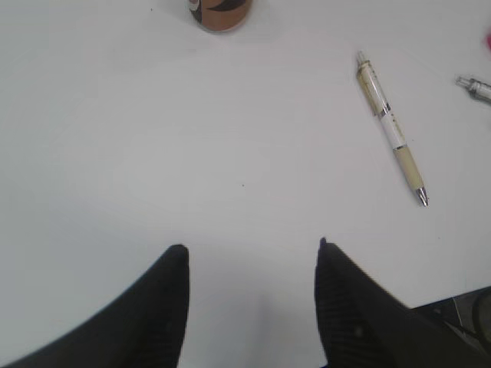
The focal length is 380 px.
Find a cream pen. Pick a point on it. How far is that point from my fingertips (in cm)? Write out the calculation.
Where the fingertips would meet: pixel (253, 270), depth: about 12.0 cm
Cream pen: pixel (391, 130), depth: about 33.2 cm
Forward = object depth - fingertip depth = 33.2 - 12.0 = 21.2 cm
Right of the fingertips: about 12.5 cm
Down from the fingertips: about -6.7 cm
Distance = sqrt(forward^2 + right^2 + down^2) = sqrt(21.2^2 + 12.5^2 + (-6.7)^2) = 25.5 cm
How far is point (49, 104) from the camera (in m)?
0.321
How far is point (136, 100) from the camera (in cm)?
32.7
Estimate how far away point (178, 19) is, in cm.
34.3
